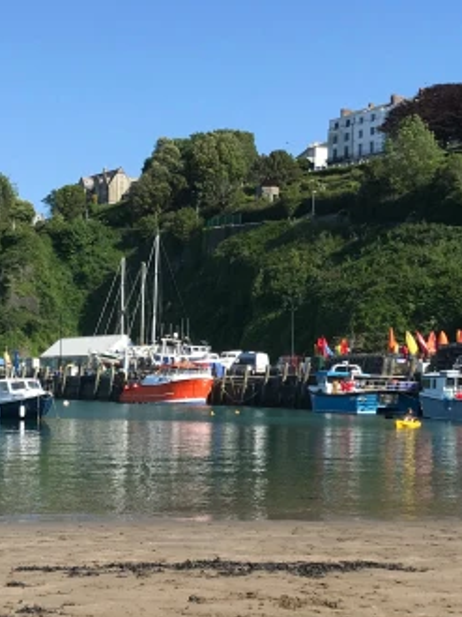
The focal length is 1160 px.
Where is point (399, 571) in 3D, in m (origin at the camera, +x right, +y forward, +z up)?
(2.15, 14.58, -3.36)

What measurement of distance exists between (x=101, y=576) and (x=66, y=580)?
1.79ft

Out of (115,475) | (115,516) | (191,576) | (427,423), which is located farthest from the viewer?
(427,423)

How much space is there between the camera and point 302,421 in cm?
6830

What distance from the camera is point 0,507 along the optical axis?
2415 centimetres

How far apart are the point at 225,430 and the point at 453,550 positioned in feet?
134

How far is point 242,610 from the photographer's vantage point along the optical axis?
11.3m

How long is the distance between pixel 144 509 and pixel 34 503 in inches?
102

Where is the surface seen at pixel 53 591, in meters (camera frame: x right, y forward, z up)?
(-1.95, 12.45, -3.11)

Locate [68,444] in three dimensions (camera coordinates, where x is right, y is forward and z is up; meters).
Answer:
(-6.69, 47.20, -5.59)

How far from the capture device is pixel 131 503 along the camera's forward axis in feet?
83.3

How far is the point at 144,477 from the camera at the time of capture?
3209cm

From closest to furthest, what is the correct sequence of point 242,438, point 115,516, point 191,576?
point 191,576 < point 115,516 < point 242,438

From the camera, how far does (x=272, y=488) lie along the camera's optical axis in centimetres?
2937

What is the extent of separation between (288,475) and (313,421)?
35.5m

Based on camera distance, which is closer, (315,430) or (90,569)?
(90,569)

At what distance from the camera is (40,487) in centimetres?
2889

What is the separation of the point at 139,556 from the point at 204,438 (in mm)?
35542

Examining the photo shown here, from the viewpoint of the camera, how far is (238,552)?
1693 centimetres

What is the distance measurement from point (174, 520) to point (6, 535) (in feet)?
13.5

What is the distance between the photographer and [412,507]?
25.5 m

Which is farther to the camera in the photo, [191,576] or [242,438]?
[242,438]

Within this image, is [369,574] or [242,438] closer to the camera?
[369,574]
